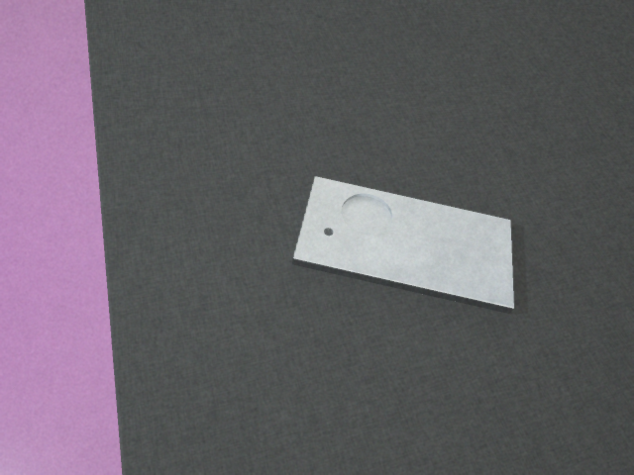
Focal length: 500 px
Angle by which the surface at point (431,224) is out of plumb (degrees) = 90°
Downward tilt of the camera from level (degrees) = 55°
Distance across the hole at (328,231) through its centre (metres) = 0.007 meters
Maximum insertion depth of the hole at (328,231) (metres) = 0.006 meters
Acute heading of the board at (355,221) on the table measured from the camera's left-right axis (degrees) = 11°
